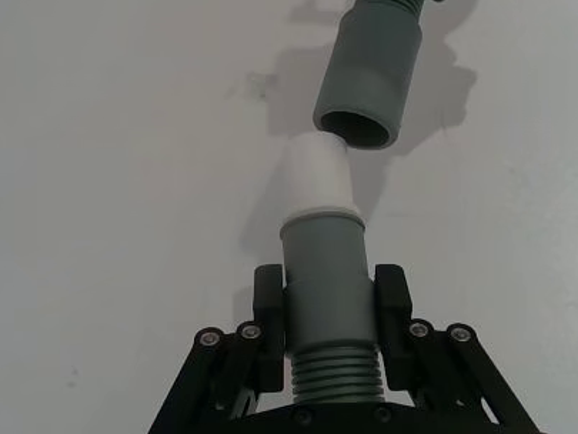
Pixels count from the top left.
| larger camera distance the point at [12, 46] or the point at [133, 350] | the point at [12, 46] |
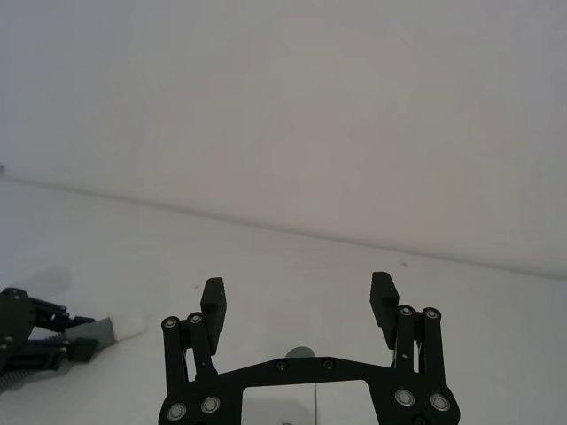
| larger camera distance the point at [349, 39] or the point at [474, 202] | the point at [474, 202] |
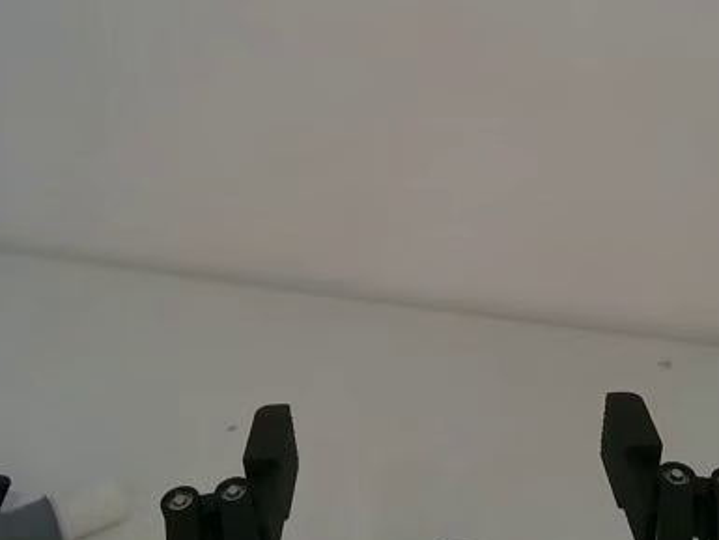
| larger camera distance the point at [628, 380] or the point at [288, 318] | the point at [288, 318] |
